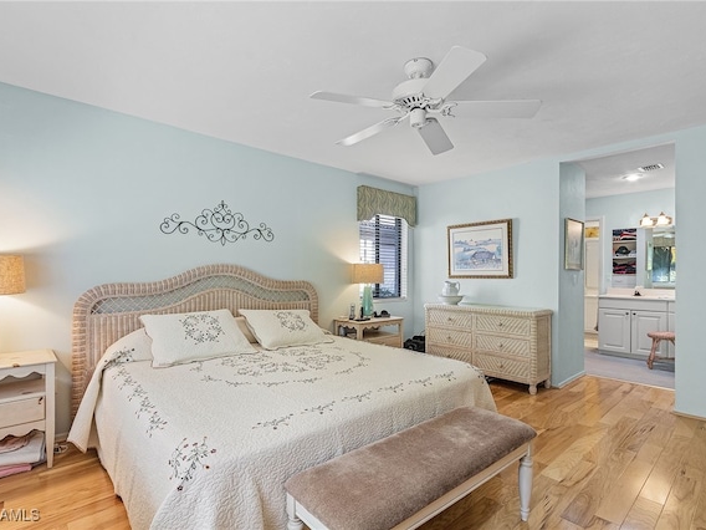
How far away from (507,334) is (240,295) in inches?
109

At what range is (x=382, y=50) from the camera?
6.60ft

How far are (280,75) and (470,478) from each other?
239cm

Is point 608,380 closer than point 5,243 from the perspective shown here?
No

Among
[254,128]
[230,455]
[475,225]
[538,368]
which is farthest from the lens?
[475,225]

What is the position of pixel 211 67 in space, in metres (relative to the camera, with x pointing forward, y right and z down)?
(2.22, -0.85, -1.18)

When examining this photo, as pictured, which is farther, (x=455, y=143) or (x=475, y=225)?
(x=475, y=225)

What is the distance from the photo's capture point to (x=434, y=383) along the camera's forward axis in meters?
2.14

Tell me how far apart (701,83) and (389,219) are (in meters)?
3.34

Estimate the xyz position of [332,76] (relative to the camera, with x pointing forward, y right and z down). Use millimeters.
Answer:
(2291, -128, -1166)

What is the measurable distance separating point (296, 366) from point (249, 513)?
3.78ft

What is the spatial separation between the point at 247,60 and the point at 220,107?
28.8 inches

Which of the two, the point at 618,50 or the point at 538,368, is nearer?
the point at 618,50

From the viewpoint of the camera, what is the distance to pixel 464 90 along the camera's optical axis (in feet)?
8.06

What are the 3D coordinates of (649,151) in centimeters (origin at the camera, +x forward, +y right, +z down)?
(372, 297, -114)

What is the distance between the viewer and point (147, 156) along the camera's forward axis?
9.88ft

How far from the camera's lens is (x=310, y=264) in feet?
13.5

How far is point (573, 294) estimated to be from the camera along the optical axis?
4.28m

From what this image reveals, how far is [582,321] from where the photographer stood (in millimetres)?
4416

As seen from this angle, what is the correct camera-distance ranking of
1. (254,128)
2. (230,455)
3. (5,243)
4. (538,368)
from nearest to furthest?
(230,455)
(5,243)
(254,128)
(538,368)

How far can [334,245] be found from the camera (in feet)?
14.3

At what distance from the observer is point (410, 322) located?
5.30 metres

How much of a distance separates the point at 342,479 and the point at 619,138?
3.77m
